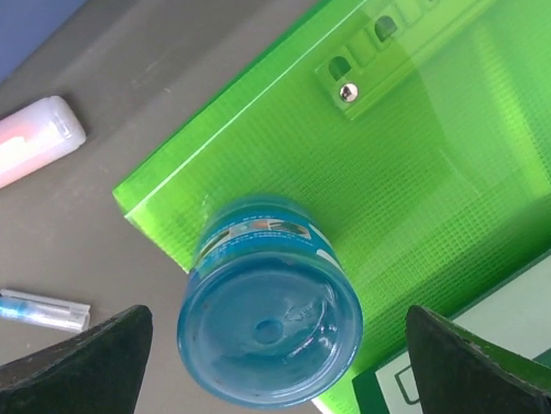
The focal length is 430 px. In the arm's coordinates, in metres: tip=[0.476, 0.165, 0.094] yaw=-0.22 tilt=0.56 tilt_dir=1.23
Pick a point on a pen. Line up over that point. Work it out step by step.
Pen: at (20, 306)
Going straight down, the gripper lands at: (277, 318)
Gap right in the image ≈ -0.126 m
Gap up in the image ≈ -0.025 m (measured parallel to the ground, though from here the point appears above the landing spot)
Image right, in the arm's axes = (cos(yaw), sin(yaw)) = (cos(-0.22), sin(-0.22)) = (0.976, -0.218)
Image up, in the arm's axes = (-sin(yaw), cos(yaw)) = (0.218, 0.976)
Move = gap right · image right + gap up · image up = -0.126 · (0.976, -0.218) + (-0.025) · (0.218, 0.976) = (-0.128, 0.003) m
Target = tip + move = (0.476, 0.165) + (-0.128, 0.003) = (0.348, 0.168) m
Length of the move = √((-0.128)² + 0.003²) = 0.128 m
Already lined up (within 0.02 m)? 0.128 ≥ 0.02, so no
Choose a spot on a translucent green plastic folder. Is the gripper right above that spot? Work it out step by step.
Translucent green plastic folder: at (450, 130)
Going straight down, the gripper lands at: (277, 318)
Gap right in the image ≈ 0.083 m
Gap up in the image ≈ 0.062 m
Image right, in the arm's axes = (cos(yaw), sin(yaw)) = (cos(-0.22), sin(-0.22)) = (0.976, -0.218)
Image up, in the arm's axes = (-sin(yaw), cos(yaw)) = (0.218, 0.976)
Move = gap right · image right + gap up · image up = 0.083 · (0.976, -0.218) + 0.062 · (0.218, 0.976) = (0.095, 0.042) m
Target = tip + move = (0.476, 0.165) + (0.095, 0.042) = (0.571, 0.207) m
Length of the move = √(0.095² + 0.042²) = 0.104 m
Lined up (within 0.02 m)? 0.104 ≥ 0.02, so no
